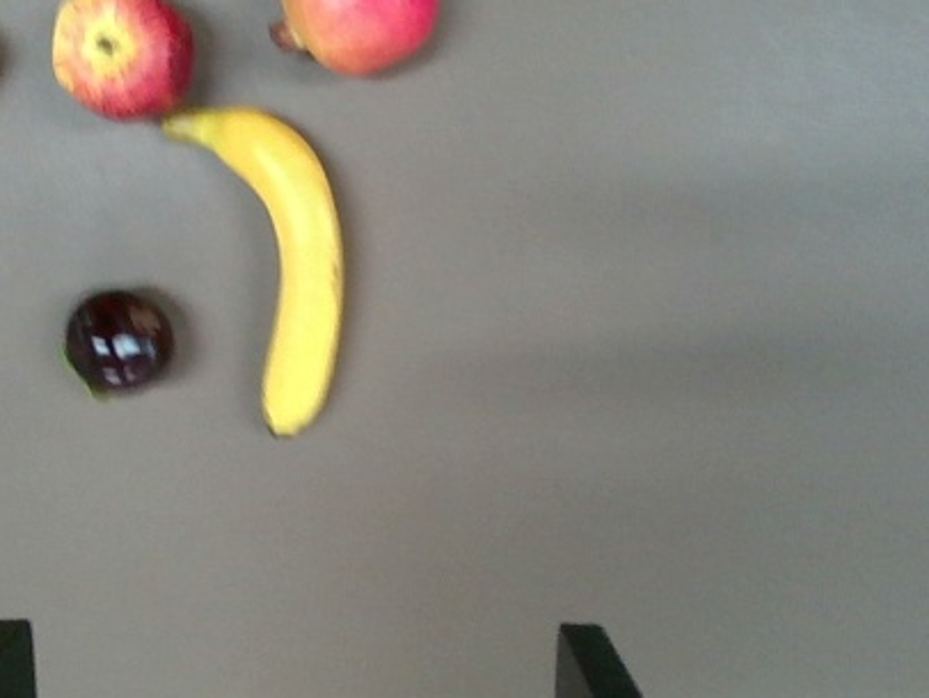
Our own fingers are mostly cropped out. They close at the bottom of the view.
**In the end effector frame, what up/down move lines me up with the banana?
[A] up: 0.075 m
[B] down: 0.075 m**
A

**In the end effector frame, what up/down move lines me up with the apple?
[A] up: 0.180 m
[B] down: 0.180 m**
A

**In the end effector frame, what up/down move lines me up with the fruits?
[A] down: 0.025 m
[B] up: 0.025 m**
B

